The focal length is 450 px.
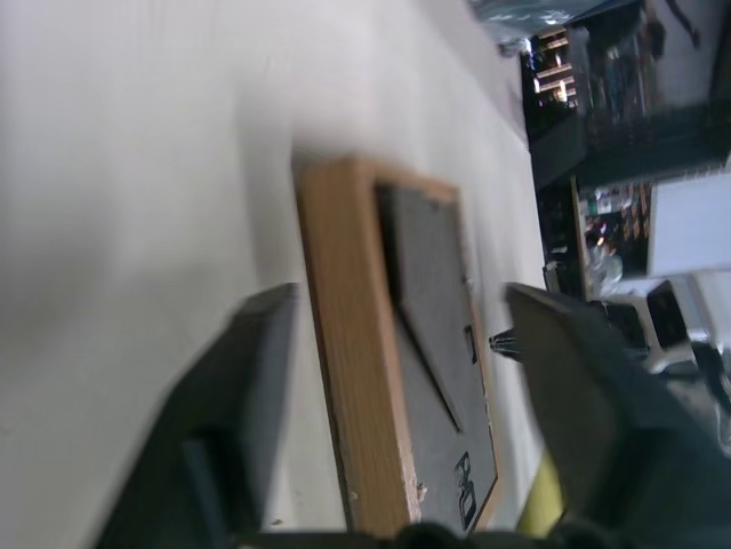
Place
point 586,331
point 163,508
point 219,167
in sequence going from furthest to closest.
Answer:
point 219,167 → point 586,331 → point 163,508

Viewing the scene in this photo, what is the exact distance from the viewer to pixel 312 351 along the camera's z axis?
14.2cm

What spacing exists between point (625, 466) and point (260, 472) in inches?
2.31

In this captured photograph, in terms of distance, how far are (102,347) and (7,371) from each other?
0.017 metres

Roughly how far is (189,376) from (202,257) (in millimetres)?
48

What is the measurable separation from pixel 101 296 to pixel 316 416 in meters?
0.072

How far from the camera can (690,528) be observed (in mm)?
65

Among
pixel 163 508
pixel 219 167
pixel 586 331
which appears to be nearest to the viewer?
pixel 163 508

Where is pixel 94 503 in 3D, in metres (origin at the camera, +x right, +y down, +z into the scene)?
(-0.062, 0.052, 0.101)

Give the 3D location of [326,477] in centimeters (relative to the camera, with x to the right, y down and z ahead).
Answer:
(-1.2, 6.3, 14.0)

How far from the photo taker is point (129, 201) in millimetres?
104

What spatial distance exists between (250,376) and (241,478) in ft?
0.052

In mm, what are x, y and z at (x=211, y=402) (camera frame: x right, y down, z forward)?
(-25, 20, 72)

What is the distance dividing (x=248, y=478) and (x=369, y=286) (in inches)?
2.98

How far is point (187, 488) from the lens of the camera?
65mm

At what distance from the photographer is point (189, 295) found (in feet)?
0.375

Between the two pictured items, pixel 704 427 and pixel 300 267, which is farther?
pixel 300 267

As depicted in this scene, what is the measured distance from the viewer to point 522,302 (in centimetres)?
10.4

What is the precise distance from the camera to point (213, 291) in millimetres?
120

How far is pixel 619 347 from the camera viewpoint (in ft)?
0.266

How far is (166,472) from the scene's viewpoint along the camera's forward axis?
6.4cm

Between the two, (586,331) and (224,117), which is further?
(224,117)
